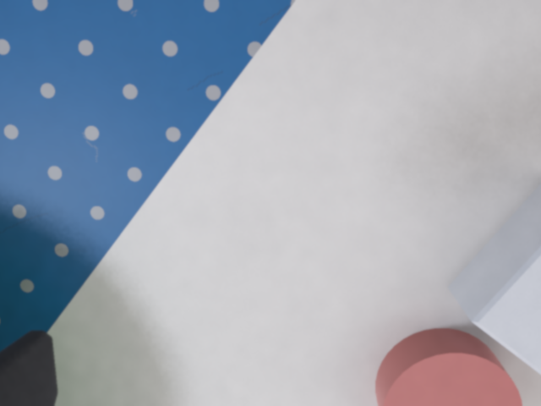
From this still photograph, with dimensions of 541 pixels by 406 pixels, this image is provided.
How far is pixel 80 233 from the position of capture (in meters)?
0.21

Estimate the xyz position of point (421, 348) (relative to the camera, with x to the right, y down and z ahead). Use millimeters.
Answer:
(57, 55, 193)

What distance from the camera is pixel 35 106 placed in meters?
0.20

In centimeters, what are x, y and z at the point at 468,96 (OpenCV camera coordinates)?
(7.2, -3.9, 18.5)

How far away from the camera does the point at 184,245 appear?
20.5 centimetres

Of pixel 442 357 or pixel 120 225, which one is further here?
pixel 120 225

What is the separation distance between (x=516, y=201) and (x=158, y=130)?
0.14 meters

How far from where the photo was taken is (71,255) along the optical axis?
0.21m

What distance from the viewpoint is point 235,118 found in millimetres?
193

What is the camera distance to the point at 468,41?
18.1 centimetres

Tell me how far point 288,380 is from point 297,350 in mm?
14

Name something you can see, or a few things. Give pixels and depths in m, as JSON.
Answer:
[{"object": "cap", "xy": [444, 372], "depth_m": 0.187}]

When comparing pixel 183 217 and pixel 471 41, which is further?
pixel 183 217

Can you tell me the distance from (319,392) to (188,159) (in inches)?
4.32

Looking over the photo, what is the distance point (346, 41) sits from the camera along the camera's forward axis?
185 mm

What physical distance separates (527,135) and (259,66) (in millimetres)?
102

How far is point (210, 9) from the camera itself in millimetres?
186
